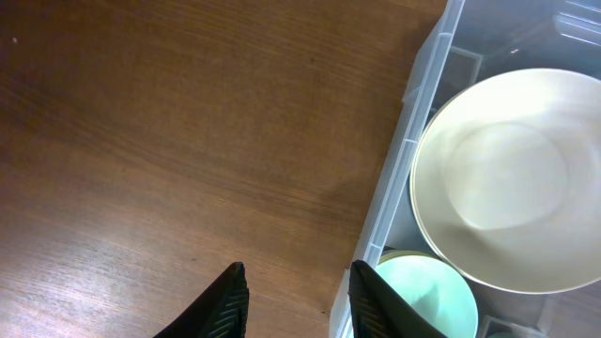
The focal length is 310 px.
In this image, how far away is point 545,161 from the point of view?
318 mm

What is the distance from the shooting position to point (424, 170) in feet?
1.01

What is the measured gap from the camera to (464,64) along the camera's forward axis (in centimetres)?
34.6

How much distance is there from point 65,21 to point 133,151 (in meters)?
0.18

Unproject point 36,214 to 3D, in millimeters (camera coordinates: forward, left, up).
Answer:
(373, 329, -55)

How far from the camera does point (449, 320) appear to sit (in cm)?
30.1

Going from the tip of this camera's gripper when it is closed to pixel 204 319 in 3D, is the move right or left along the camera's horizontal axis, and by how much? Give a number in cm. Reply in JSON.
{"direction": "left", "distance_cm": 1.9}

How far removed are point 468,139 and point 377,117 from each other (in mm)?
99

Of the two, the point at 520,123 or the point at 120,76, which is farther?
the point at 120,76

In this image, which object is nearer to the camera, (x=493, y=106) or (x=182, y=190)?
(x=493, y=106)

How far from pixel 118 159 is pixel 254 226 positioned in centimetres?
18.4

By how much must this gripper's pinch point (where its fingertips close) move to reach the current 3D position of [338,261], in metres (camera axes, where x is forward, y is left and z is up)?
(0.263, -0.044, -0.074)

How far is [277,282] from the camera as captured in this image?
0.36 meters

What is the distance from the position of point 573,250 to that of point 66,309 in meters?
0.57

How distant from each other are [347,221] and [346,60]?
0.19 m

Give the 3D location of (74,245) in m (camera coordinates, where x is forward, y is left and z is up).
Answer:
(0.371, 0.280, -0.093)

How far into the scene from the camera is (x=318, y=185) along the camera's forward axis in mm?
358

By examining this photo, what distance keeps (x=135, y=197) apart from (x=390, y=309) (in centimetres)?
37.5

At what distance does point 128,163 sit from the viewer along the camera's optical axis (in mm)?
367

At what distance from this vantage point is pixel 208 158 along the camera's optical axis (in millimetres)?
363

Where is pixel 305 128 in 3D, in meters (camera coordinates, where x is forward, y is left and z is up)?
(0.358, -0.004, 0.049)

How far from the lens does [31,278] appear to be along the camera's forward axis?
0.37 meters

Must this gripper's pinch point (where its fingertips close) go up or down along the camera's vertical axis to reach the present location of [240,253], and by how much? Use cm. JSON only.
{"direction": "down", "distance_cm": 6.6}

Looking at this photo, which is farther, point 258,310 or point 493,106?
point 258,310

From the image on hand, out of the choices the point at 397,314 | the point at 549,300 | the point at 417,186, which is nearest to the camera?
the point at 397,314

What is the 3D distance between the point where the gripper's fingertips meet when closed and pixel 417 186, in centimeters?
22.9

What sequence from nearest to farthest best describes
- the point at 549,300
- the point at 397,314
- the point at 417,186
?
the point at 397,314 → the point at 417,186 → the point at 549,300
